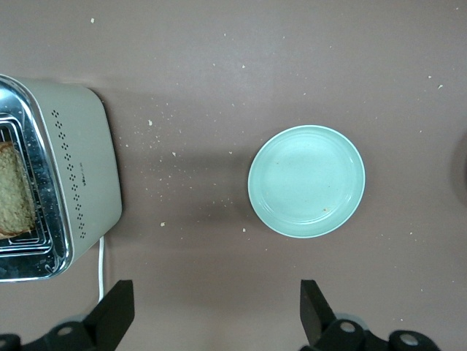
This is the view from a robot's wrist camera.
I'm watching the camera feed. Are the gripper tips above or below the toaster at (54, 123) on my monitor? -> In the frame, the gripper tips are below the toaster at (54, 123).
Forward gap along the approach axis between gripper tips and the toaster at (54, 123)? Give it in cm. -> Around 17.6 centimetres to go.
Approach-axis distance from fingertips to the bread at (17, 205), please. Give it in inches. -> 6.3 inches in the pointing direction.
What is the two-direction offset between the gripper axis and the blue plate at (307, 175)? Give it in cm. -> Shift 13.5 centimetres to the right and 3.8 centimetres up.
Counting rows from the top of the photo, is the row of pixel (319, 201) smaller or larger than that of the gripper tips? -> The row number is smaller for pixel (319, 201).
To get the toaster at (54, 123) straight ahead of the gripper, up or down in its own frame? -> To aim directly at the toaster at (54, 123), the end effector must shift, in its own frame, up.
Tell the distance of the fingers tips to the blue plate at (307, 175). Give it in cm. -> Around 36.5 centimetres, I'd say.
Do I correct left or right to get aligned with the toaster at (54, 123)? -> The answer is left.
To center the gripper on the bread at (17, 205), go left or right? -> Going by the photo, left.
